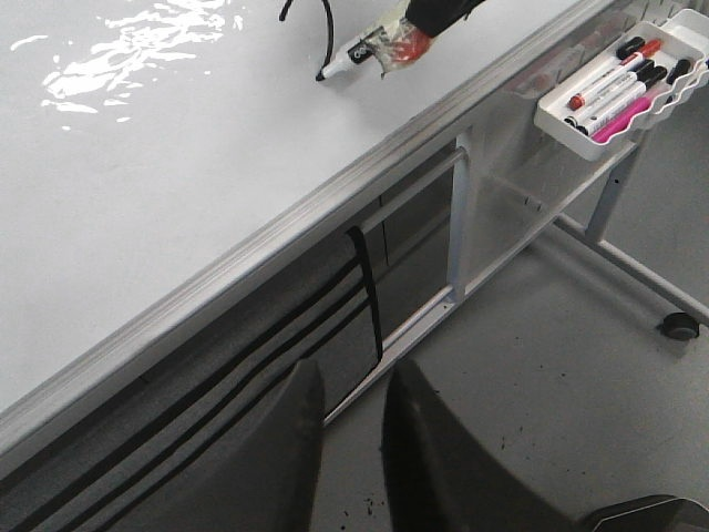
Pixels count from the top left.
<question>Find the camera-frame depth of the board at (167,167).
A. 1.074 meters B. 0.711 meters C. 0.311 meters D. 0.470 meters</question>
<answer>C. 0.311 meters</answer>
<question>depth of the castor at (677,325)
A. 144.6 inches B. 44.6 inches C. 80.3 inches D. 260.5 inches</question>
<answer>B. 44.6 inches</answer>
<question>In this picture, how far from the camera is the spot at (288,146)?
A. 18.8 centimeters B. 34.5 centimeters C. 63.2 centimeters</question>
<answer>B. 34.5 centimeters</answer>
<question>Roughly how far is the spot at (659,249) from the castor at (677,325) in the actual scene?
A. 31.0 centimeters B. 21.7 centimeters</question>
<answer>B. 21.7 centimeters</answer>
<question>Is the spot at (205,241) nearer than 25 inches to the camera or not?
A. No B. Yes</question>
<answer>B. Yes</answer>
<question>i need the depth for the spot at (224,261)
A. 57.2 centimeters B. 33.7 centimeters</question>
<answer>B. 33.7 centimeters</answer>
